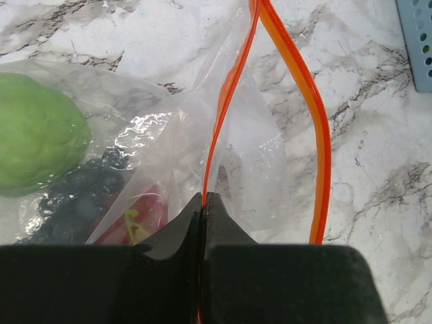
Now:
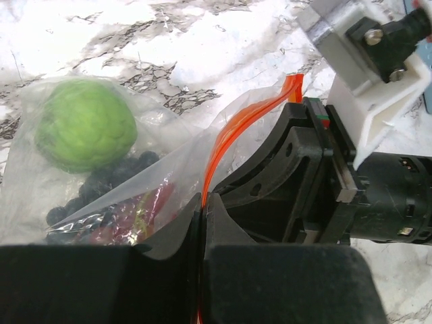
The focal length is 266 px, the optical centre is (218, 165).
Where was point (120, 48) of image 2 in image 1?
[47, 38]
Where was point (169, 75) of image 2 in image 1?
[115, 69]
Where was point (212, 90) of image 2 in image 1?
[172, 84]
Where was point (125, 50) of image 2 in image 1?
[54, 39]
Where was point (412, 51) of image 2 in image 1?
moved
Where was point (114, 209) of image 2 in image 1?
hidden
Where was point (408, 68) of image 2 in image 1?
moved
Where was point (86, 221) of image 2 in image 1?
hidden
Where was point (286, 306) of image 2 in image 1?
on the gripper
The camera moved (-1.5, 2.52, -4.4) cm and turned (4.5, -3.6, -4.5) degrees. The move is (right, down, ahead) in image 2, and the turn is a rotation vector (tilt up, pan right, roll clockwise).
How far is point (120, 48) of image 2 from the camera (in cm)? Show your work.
In image 1: (47, 38)
Lens distortion: small
Without the rotation = (47, 38) rotated by (-4.5, 3.6, 4.5) degrees = (84, 55)
Disparity in x = 84 - 120 = -36 px
Pixels from centre = 84 - 218 = -134 px
Depth = (focal length × move right - pixels from centre × move ahead) / disparity = (266 × (-1.5) - (-134) × (-4.4)) / (-36) = (-399 - 589.6) / (-36) = -988.6 / (-36) = 27.5 cm
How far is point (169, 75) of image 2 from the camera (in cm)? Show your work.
In image 1: (115, 69)
Lens distortion: small
Without the rotation = (115, 69) rotated by (-4.5, 3.6, 4.5) degrees = (143, 87)
Disparity in x = 143 - 169 = -26 px
Pixels from centre = 143 - 218 = -75 px
Depth = (focal length × move right - pixels from centre × move ahead) / disparity = (266 × (-1.5) - (-75) × (-4.4)) / (-26) = (-399 - 330) / (-26) = -729 / (-26) = 28.0 cm
